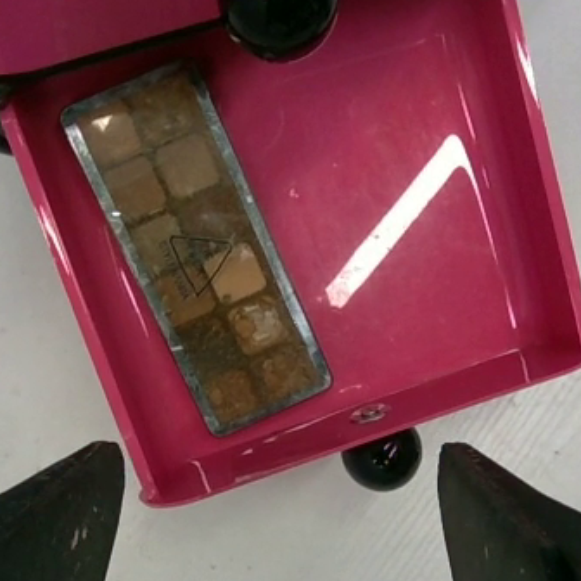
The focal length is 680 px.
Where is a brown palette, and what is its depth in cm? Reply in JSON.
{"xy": [151, 146], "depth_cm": 23.6}
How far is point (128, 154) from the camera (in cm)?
23.5
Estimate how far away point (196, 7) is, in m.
0.181
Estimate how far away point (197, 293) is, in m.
0.246
